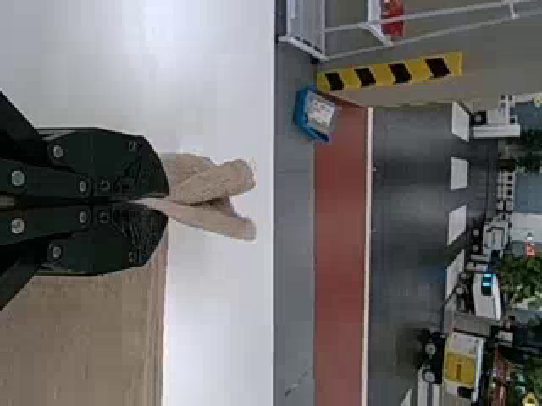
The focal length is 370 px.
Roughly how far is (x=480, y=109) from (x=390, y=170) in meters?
5.43

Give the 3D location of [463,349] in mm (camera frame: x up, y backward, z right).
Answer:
(-1893, -4573, 2482)

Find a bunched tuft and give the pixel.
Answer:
(215, 198)

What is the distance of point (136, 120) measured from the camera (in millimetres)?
321

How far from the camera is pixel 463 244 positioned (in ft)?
24.02

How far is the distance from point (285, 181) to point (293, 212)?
198mm

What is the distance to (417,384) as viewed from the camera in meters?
4.68

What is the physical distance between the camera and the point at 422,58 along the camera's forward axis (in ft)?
5.82

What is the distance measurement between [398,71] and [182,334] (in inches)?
73.31

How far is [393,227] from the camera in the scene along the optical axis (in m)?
3.63

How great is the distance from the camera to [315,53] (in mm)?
1982

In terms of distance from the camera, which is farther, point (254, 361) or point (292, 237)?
point (292, 237)

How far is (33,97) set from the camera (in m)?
0.26

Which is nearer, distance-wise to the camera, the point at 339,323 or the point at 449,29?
the point at 449,29

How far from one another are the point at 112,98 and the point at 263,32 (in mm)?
221

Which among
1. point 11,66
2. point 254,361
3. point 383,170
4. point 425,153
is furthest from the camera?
point 425,153

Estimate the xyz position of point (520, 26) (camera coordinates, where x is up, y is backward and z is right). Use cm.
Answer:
(76.9, -151.3, 108.4)

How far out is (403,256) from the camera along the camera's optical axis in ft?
13.01
